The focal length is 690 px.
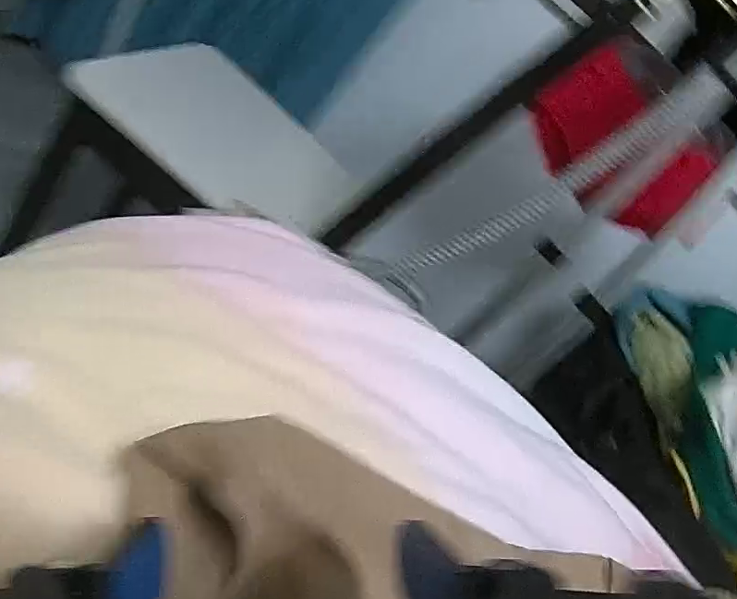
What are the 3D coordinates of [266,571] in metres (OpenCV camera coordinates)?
(-0.026, 0.071, 0.170)

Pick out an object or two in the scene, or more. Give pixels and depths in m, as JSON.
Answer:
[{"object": "bed", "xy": [1, 373], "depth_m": 0.218}]

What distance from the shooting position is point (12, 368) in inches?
8.73

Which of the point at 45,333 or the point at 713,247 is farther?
the point at 713,247

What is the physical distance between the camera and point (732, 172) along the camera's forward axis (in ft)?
2.83

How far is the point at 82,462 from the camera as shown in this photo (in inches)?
8.22

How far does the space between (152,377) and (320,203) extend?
794 mm

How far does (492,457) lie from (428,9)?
1.39 meters

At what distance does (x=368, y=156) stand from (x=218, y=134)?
73.7 centimetres

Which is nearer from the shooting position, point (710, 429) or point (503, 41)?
point (710, 429)

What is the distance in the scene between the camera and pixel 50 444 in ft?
0.68

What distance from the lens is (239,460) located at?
0.18 m

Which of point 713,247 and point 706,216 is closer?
point 706,216

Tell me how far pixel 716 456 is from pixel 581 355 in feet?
1.29

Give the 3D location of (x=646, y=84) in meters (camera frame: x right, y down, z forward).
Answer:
(0.465, -0.363, 1.044)

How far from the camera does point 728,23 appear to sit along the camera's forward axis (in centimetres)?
170.7

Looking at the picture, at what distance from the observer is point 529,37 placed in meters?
1.47

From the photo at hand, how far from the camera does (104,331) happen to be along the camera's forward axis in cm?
25.7
